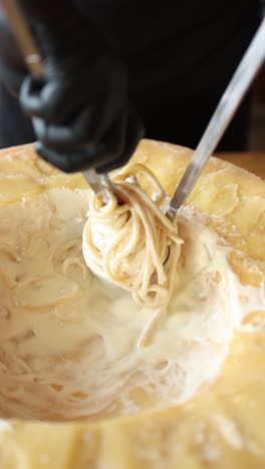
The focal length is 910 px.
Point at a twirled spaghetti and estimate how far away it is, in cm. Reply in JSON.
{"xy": [134, 241], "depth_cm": 68.6}
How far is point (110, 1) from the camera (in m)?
0.860
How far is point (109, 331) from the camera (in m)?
0.706
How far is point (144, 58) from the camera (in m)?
0.902
